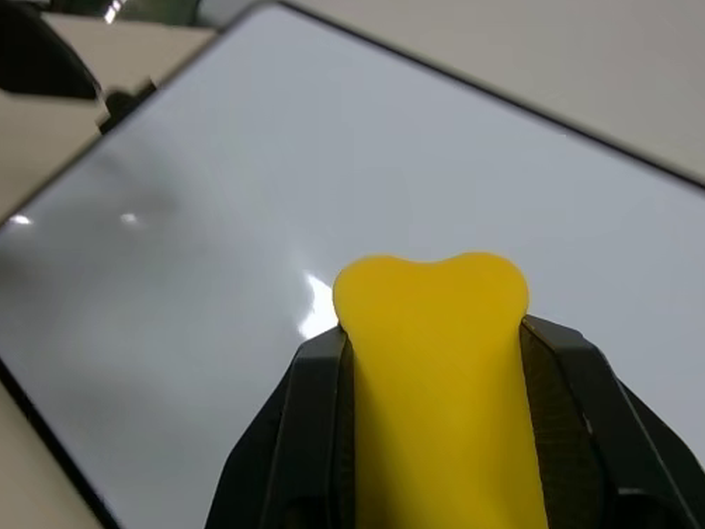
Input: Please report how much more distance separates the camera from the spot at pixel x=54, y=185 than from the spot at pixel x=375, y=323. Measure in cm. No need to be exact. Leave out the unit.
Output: 14
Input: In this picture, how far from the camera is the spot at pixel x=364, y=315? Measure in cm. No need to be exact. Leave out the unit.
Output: 10
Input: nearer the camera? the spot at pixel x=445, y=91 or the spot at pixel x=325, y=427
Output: spot at pixel x=325, y=427
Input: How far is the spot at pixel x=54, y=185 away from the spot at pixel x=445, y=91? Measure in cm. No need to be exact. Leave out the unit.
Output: 17
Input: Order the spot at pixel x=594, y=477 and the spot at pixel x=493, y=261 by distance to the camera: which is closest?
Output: spot at pixel x=594, y=477
